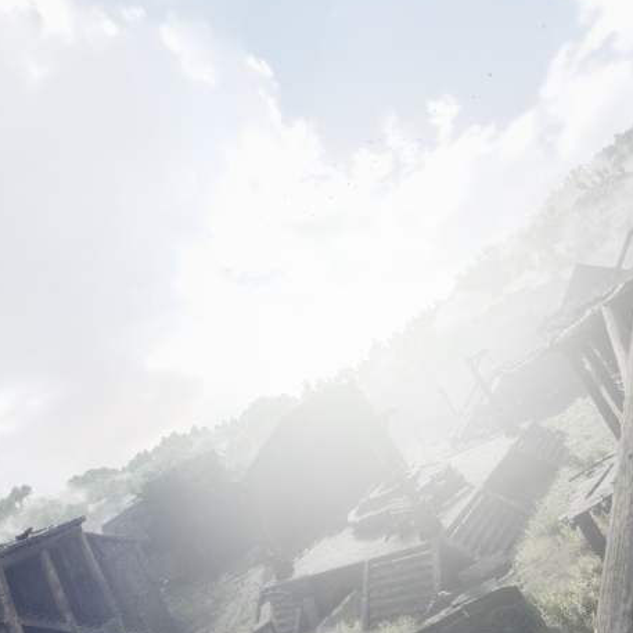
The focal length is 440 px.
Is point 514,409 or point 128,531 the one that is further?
point 128,531

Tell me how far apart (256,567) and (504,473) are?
2442 centimetres

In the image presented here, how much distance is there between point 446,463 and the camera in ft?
75.8

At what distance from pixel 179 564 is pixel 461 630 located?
46381mm

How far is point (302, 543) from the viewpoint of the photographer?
35.3m

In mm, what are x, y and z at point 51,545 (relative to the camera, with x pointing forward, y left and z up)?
(24568, 13461, -11713)

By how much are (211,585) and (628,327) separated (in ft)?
123

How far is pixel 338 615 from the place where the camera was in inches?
753

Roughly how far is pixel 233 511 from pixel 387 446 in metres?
35.7

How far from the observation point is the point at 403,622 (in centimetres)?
1458

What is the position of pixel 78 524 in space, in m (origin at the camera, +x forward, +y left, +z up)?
(26.28, 13.04, -11.46)

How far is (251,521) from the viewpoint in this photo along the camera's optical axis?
156 ft

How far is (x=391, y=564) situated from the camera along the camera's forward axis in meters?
17.1

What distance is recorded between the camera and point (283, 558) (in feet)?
76.9

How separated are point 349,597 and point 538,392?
22.2m

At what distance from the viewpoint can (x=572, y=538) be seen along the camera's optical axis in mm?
13474

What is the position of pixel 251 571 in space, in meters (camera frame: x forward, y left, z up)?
(36.11, 4.85, -19.80)

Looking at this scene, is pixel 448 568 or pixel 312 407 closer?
pixel 448 568

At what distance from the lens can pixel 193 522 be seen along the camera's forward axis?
140 ft

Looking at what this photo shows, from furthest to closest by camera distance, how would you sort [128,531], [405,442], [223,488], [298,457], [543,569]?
[405,442] > [128,531] > [223,488] > [298,457] > [543,569]

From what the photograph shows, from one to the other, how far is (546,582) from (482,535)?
12.3ft

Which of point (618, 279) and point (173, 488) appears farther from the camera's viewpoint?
point (173, 488)

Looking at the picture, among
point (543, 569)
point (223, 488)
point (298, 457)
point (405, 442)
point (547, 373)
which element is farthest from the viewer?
point (405, 442)
